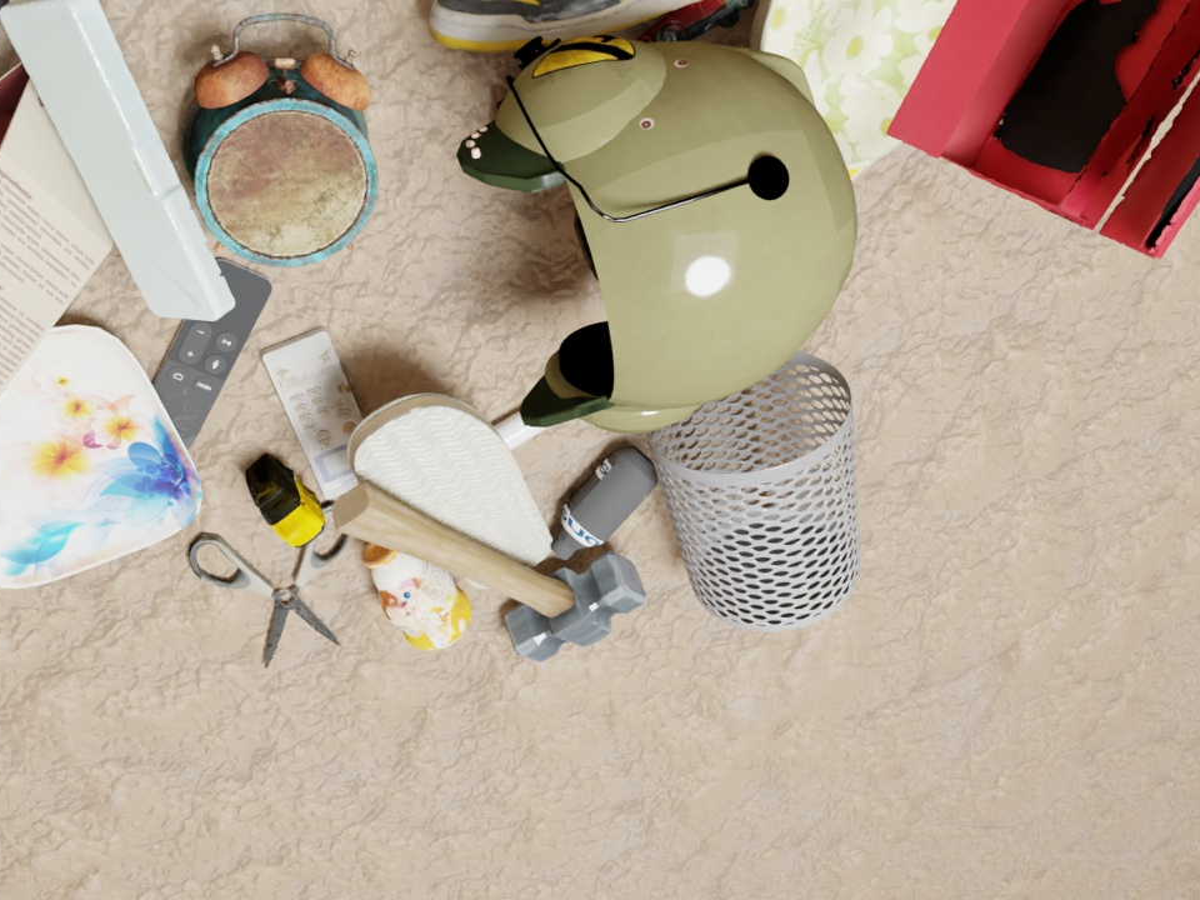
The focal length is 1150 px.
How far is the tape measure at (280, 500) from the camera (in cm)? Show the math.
Edge pixels: (250, 463), (316, 537)
Real span across the line of sight: about 7.4 cm
Span in pixels = sqrt((316 - 250)^2 + (537 - 463)^2) = 99 px
Distance from the camera = focal length * real span / span in pixels = 1150 * 7.4 / 99 = 86.0 cm
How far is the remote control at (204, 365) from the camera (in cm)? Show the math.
Edge pixels: (255, 271), (175, 428)
Real span across the line of sight: about 12.6 cm
Span in pixels = sqrt((255 - 175)^2 + (428 - 271)^2) = 176 px
Distance from the camera = focal length * real span / span in pixels = 1150 * 12.6 / 176 = 82.3 cm
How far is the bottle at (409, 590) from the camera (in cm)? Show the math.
Edge pixels: (365, 543), (453, 643)
Real span across the line of sight: about 10.9 cm
Span in pixels = sqrt((453 - 365)^2 + (643 - 543)^2) = 133 px
Distance from the camera = focal length * real span / span in pixels = 1150 * 10.9 / 133 = 94.2 cm
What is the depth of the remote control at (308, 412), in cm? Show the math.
Edge pixels: (291, 337), (355, 484)
Real span across the line of sight: about 12.1 cm
Span in pixels = sqrt((355 - 291)^2 + (484 - 337)^2) = 160 px
Distance from the camera = focal length * real span / span in pixels = 1150 * 12.1 / 160 = 87.0 cm
